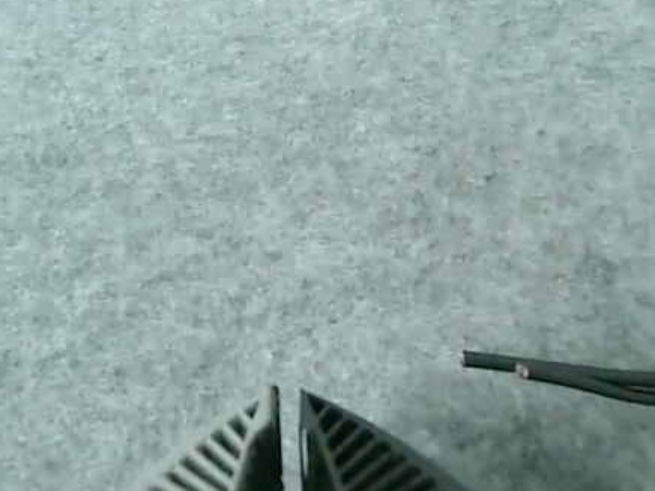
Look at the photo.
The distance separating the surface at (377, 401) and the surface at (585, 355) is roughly 5.4 cm.
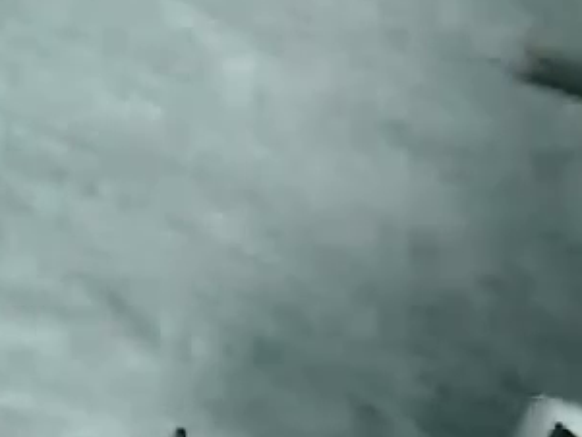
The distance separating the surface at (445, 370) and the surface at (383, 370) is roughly 0.9 cm.
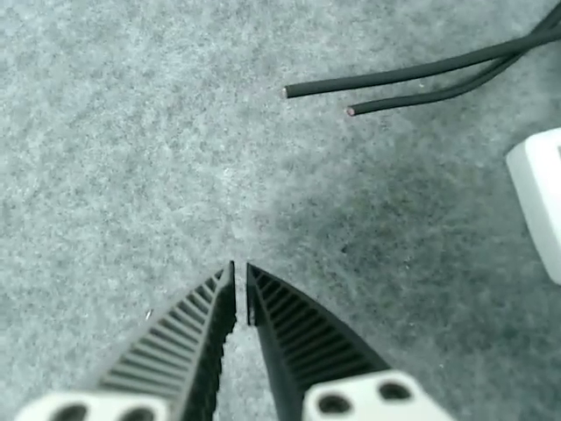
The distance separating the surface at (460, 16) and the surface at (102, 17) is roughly 13.1 cm.
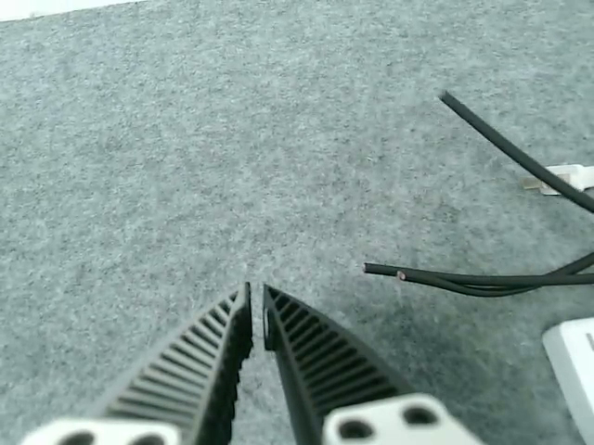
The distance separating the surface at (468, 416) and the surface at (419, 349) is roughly 2.7 cm.
